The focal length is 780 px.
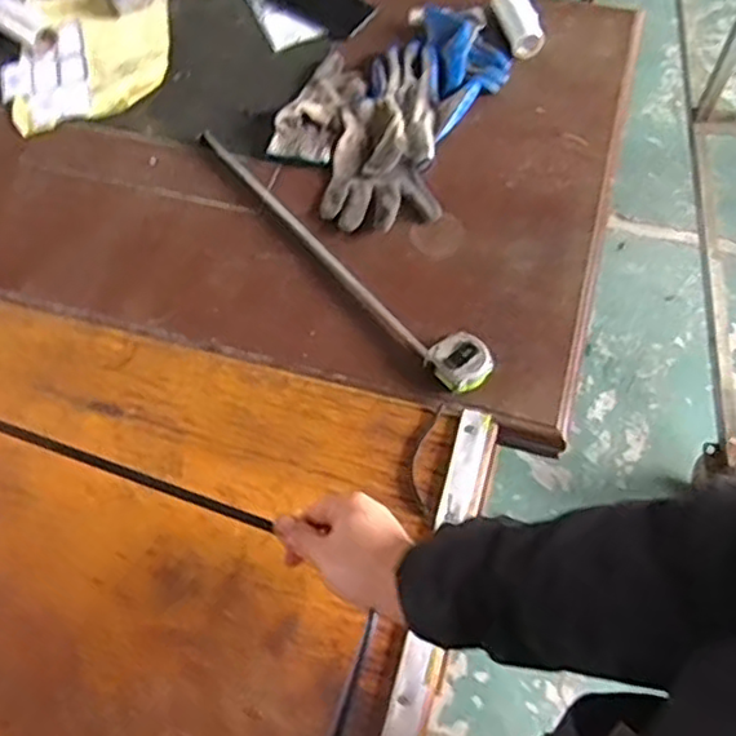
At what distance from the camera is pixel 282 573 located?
733 millimetres

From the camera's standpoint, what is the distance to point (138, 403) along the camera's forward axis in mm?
823

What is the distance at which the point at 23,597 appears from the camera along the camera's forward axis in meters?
0.73

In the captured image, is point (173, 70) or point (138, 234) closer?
point (138, 234)

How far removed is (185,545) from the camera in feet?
2.46

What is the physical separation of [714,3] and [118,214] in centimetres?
197.2

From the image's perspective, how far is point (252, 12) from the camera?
114.4 cm

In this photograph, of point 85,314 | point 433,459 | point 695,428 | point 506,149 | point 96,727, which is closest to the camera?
point 96,727

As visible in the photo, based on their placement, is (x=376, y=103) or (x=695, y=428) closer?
(x=376, y=103)

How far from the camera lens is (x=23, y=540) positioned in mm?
760

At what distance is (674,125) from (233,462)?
5.562 ft

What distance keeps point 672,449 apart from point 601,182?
811 millimetres

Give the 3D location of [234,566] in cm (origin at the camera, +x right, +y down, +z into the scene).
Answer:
(-12.7, 18.9, 73.8)

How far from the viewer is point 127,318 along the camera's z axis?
0.87 meters

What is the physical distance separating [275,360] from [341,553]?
29.3 cm

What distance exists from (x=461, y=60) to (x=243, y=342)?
1.600ft

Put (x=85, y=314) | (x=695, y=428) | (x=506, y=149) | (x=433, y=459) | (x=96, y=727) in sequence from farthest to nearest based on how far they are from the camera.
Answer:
(x=695, y=428) → (x=506, y=149) → (x=85, y=314) → (x=433, y=459) → (x=96, y=727)

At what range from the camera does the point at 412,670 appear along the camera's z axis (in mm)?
686

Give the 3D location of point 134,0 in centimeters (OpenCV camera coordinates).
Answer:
(-33.7, -53.1, 112.1)

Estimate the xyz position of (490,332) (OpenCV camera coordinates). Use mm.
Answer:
(134, -39, 850)

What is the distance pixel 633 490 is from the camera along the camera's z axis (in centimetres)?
154.6

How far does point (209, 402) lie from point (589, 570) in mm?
475
